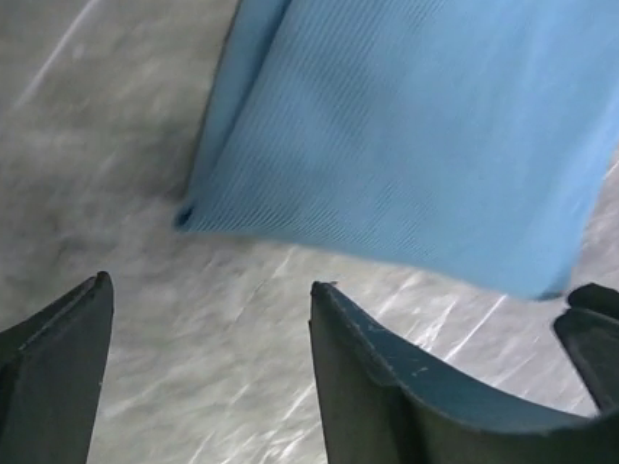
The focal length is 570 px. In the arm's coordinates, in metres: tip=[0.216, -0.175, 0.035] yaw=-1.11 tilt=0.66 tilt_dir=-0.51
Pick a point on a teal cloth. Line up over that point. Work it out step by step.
Teal cloth: at (453, 39)
Where the gripper would land: (166, 245)
Error right in the picture ≈ 0.098 m
Error up in the picture ≈ 0.051 m
Picture right, in the arm's axes = (cos(yaw), sin(yaw)) = (cos(-1.11), sin(-1.11)) = (0.445, -0.896)
Picture up, in the arm's axes = (-sin(yaw), cos(yaw)) = (0.896, 0.445)
Move = error right × picture right + error up × picture up = 0.098 × (0.445, -0.896) + 0.051 × (0.896, 0.445) = (0.089, -0.065) m
New position = tip + move = (0.216, -0.175) + (0.089, -0.065) = (0.305, -0.240) m
Distance to move = √(0.089² + (-0.065)²) = 0.110 m
Already lined up (within 0.02 m)? 0.110 ≥ 0.02, so no
